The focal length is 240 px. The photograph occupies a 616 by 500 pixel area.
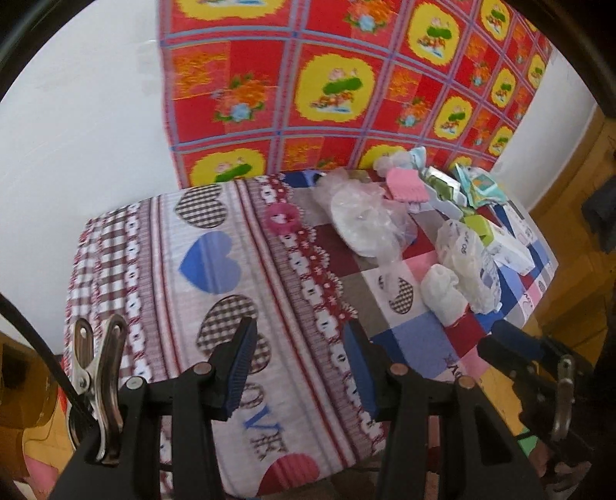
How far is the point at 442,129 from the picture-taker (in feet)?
1.20

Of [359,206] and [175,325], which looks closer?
[175,325]

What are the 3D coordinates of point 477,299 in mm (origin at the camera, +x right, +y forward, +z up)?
(239, 246, -48)

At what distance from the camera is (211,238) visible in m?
0.28

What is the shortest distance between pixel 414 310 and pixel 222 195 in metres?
0.29

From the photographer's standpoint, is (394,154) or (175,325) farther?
(394,154)

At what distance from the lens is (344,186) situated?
0.969 feet

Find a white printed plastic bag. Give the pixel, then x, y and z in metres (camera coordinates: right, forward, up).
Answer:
(466,258), at (0.221, 0.254, 0.007)

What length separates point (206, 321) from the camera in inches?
8.76

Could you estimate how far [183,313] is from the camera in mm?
222

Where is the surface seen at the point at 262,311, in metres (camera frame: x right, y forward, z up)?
(-0.037, 0.238, -0.050)

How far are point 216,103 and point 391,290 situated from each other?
31.0 centimetres

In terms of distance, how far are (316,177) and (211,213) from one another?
0.17 m

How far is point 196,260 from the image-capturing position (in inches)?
10.11

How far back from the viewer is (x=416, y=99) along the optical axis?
29.2 cm

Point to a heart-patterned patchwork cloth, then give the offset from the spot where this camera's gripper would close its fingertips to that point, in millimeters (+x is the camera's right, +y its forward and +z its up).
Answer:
(162, 246), offset (-169, 128, 55)

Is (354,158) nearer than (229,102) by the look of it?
No

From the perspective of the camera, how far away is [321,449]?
0.17m

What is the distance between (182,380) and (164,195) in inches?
12.20
